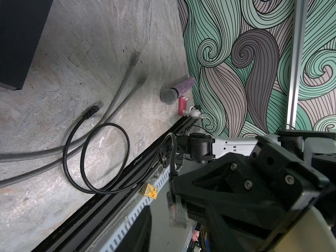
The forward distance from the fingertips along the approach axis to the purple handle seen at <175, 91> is 0.419 m.
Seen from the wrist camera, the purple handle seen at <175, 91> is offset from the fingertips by 0.002 m to the left.
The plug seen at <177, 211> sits 0.008 m from the gripper's fingertips.
